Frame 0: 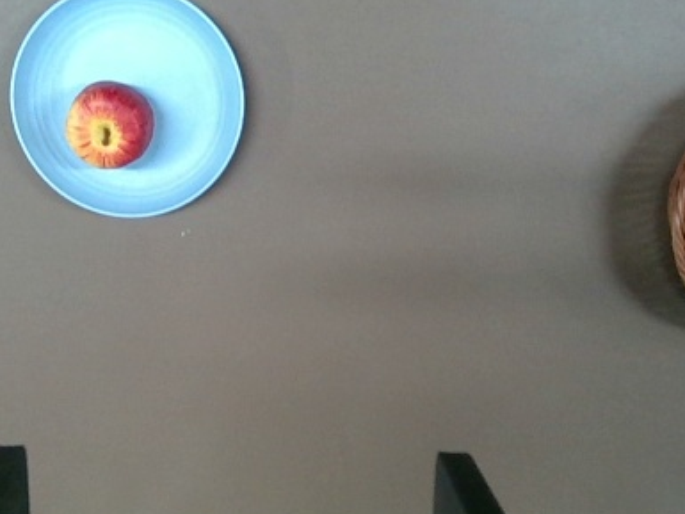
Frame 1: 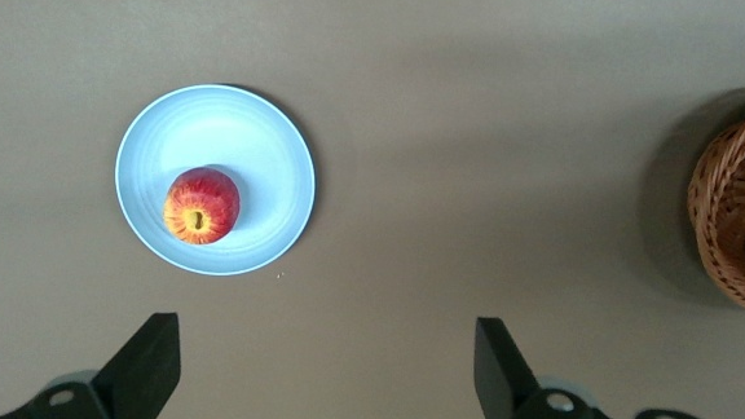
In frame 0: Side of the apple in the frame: left.
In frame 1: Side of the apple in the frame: left.
